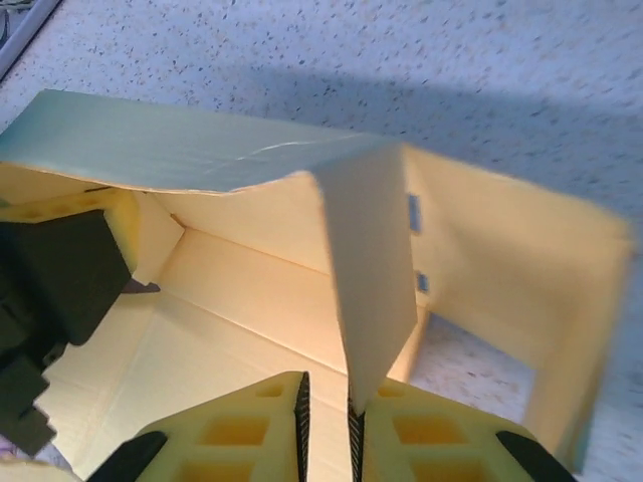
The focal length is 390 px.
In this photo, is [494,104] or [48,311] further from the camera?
[494,104]

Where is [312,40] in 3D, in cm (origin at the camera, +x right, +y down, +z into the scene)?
(-0.6, -12.2, 23.4)

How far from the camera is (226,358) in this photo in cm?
20.1

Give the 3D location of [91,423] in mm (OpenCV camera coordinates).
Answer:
(-127, 98, 214)

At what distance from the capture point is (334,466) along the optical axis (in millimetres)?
173

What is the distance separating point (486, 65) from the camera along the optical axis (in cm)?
19.4

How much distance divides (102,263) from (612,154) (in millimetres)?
219

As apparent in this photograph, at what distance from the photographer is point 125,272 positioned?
174 mm

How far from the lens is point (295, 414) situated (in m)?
0.070

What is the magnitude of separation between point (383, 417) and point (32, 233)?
129mm

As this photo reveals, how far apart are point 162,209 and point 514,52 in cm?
19.9

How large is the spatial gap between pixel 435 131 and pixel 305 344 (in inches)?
4.85

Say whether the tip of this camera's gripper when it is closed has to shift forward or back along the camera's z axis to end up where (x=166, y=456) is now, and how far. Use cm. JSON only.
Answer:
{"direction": "back", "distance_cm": 3.7}

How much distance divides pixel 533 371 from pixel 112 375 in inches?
8.37

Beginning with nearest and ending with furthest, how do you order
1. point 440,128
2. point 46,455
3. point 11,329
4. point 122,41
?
point 11,329 → point 440,128 → point 46,455 → point 122,41

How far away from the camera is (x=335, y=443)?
0.574 ft

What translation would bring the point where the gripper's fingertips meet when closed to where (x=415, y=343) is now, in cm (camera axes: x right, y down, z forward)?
(4.0, 1.0, 8.2)

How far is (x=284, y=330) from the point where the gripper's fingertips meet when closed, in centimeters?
10.4

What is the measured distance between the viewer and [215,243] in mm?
223

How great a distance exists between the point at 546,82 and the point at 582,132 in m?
0.030

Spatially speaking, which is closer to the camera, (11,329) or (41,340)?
(11,329)

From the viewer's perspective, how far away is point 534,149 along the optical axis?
0.177 metres

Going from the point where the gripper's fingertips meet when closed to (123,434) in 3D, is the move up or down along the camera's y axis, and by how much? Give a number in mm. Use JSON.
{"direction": "down", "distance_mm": 67}

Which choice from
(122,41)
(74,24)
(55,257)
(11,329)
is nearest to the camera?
(11,329)

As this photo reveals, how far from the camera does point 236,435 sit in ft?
0.232

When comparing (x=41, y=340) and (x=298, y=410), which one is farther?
(x=41, y=340)

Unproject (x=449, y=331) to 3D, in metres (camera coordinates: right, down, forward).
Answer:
(0.055, 0.038, 0.172)
